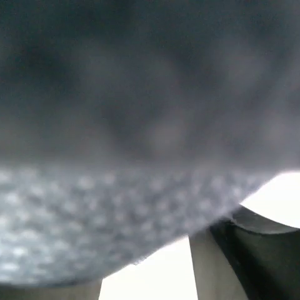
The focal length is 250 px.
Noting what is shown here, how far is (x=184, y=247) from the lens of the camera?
190 millimetres

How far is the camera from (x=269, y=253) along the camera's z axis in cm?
5.0

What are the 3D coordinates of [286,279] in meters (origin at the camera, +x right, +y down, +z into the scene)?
(0.027, 0.026, 0.048)

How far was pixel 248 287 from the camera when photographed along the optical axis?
6.5 centimetres

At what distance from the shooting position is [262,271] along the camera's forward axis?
0.186 feet

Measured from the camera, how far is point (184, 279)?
7.84 inches

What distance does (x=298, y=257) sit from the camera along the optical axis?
0.144 ft

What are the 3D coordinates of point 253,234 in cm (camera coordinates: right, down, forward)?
(2.4, 2.0, 5.7)

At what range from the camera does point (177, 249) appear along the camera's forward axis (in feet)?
0.622

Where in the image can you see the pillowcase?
(142,81)

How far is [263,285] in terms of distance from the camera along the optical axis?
57mm
